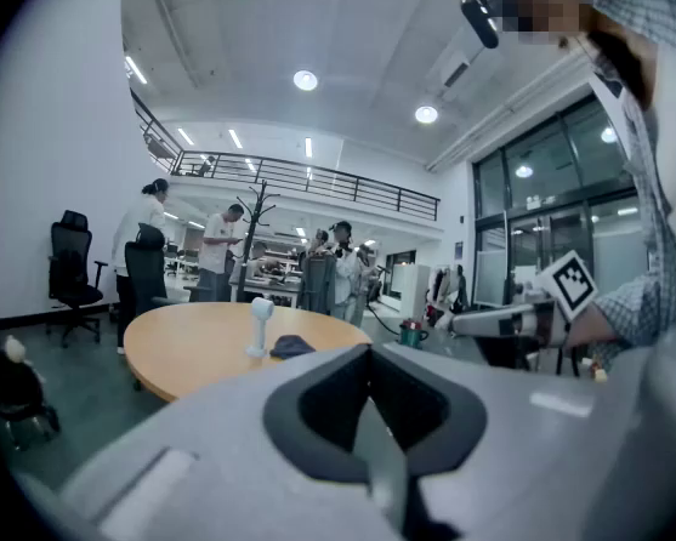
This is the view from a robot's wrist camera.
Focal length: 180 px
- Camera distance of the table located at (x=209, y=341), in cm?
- 54.9 cm
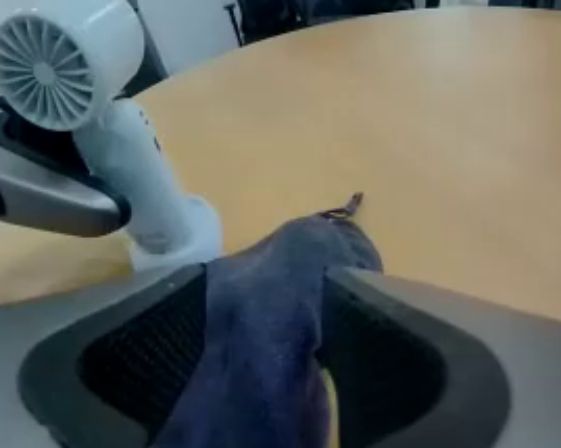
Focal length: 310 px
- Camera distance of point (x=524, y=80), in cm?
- 26.7 cm
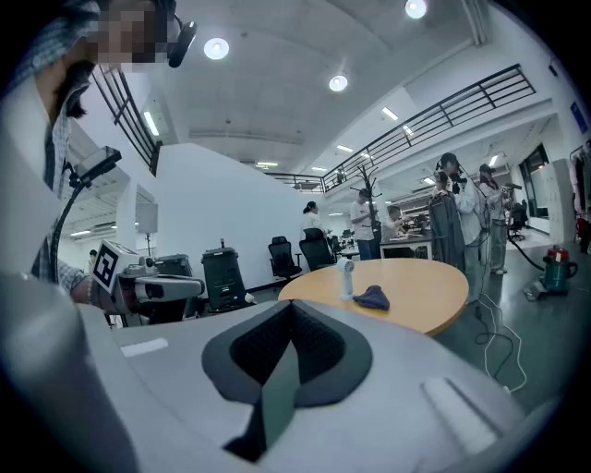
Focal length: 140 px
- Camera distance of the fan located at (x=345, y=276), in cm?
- 52.8 cm
